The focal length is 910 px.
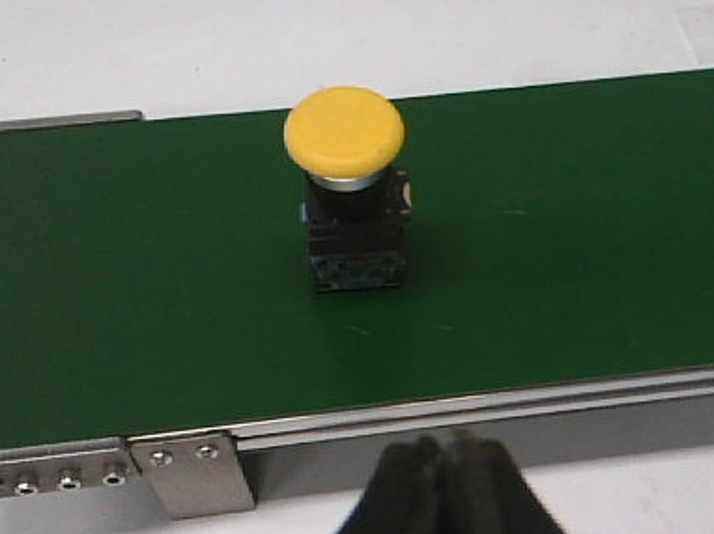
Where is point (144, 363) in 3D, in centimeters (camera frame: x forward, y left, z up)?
(33.4, 7.5, -3.4)

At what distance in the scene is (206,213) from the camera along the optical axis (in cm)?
37.4

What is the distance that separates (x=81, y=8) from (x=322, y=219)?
310mm

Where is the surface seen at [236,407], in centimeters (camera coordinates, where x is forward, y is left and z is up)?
(32.1, 4.1, -4.9)

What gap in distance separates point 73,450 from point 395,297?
122 millimetres

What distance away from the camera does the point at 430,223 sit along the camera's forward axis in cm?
36.3

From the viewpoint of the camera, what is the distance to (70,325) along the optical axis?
1.136 ft

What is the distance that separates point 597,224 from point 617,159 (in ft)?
0.119

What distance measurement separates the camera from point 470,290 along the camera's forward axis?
343mm

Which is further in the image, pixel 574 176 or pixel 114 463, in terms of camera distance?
pixel 574 176

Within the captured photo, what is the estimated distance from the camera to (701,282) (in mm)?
337

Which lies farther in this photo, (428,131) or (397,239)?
(428,131)

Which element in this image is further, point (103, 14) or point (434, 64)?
point (103, 14)

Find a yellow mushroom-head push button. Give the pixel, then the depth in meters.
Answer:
(344, 187), 0.299 meters

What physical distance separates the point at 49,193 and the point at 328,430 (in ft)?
0.507

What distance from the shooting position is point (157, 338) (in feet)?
1.117

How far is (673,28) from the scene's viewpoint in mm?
523

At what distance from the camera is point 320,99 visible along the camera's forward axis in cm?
30.2
